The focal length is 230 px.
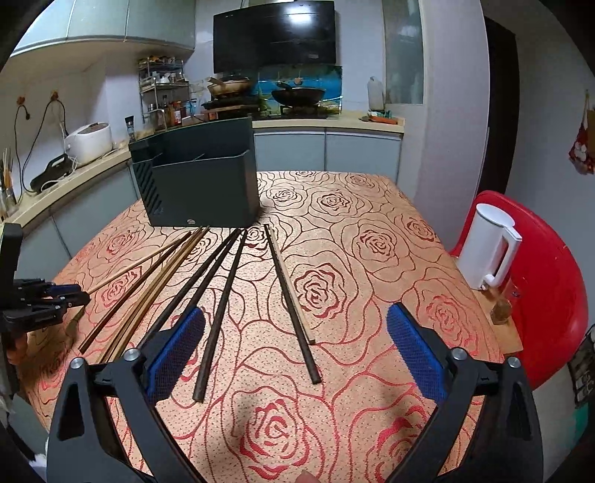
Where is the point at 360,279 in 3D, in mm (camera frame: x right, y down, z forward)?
(73, 40, 251)

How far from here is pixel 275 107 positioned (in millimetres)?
1447

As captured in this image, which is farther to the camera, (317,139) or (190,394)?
(317,139)

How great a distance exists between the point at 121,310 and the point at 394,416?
29.7cm

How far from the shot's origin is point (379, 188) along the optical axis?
1.587 ft

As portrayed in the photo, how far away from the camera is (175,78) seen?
1166 millimetres

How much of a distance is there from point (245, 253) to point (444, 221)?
95.0 cm

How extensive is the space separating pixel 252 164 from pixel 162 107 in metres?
1.40

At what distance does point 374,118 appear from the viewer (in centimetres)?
101.2

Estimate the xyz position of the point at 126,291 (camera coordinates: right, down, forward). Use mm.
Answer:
(-211, 60, 225)

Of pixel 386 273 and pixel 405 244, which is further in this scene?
pixel 405 244

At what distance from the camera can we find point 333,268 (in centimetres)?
26.8

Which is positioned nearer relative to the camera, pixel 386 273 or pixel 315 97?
pixel 386 273

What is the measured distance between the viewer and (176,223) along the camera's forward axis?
14.27 inches

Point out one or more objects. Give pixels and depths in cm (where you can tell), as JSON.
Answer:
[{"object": "red chair", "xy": [550, 282]}, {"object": "white kettle", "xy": [491, 245], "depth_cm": 44.0}, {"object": "black chopsticks", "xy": [219, 308], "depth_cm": 21.3}, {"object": "rice cooker", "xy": [91, 141]}]

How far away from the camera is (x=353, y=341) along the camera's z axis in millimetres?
185

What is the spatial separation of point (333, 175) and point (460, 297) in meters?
0.42

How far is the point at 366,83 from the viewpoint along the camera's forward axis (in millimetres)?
1250
